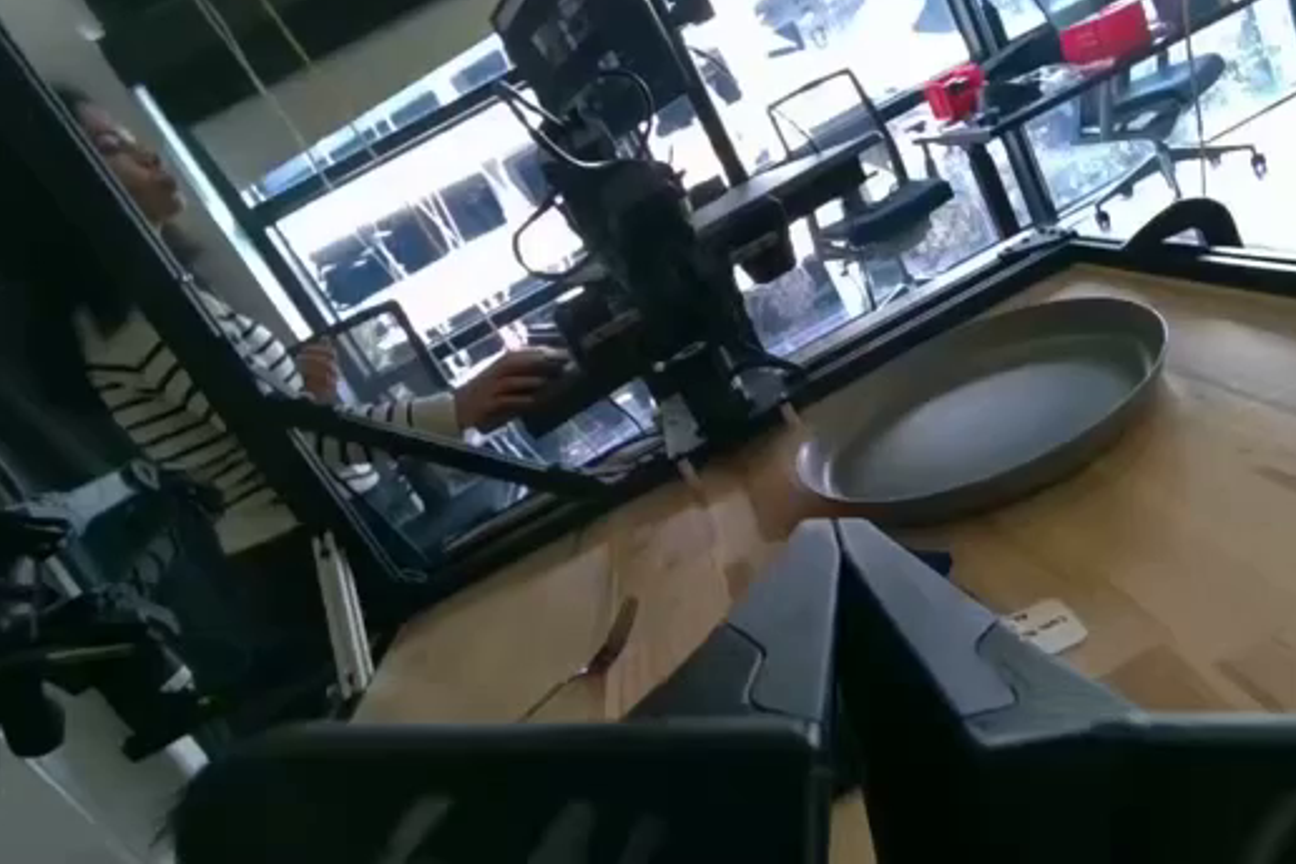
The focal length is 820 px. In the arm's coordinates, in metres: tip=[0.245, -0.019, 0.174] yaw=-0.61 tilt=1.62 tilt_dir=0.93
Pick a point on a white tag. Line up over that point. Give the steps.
White tag: at (1053, 626)
Where the gripper would land: below the picture
Offset right in the picture ≈ 0.043 m
Offset up in the picture ≈ 0.217 m
Picture right, in the arm's axes = (cos(yaw), sin(yaw)) = (cos(-0.61), sin(-0.61)) = (0.820, -0.573)
Picture up, in the arm's axes = (-sin(yaw), cos(yaw)) = (0.573, 0.820)
Move = offset right × picture right + offset up × picture up = 0.043 × (0.820, -0.573) + 0.217 × (0.573, 0.820) = (0.160, 0.153) m
New position = tip + move = (0.245, -0.019) + (0.160, 0.153) = (0.405, 0.134) m
Distance to move = √(0.160² + 0.153²) = 0.221 m
Lined up to begin with (within 0.02 m)? 0.221 ≥ 0.02, so no
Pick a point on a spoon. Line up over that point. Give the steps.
Spoon: at (606, 654)
Where the gripper would land: below the picture
Offset right in the picture ≈ -0.204 m
Offset up in the picture ≈ 0.346 m
Picture right, in the arm's axes = (cos(yaw), sin(yaw)) = (cos(-0.61), sin(-0.61)) = (0.820, -0.573)
Picture up, in the arm's axes = (-sin(yaw), cos(yaw)) = (0.573, 0.820)
Move = offset right × picture right + offset up × picture up = -0.204 × (0.820, -0.573) + 0.346 × (0.573, 0.820) = (0.031, 0.401) m
New position = tip + move = (0.245, -0.019) + (0.031, 0.401) = (0.276, 0.382) m
Distance to move = √(0.031² + 0.401²) = 0.402 m
Lined up to begin with (within 0.02 m)? 0.402 ≥ 0.02, so no
